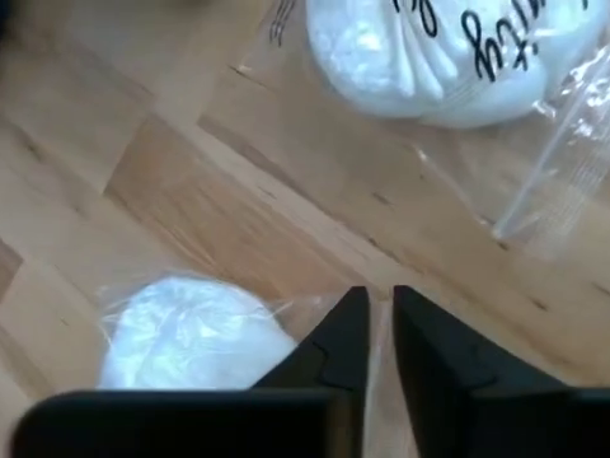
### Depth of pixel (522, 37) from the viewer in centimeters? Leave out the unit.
9

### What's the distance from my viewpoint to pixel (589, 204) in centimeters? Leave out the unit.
10

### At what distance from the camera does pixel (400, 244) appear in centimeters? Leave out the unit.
12

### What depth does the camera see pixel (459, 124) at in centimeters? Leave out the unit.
10

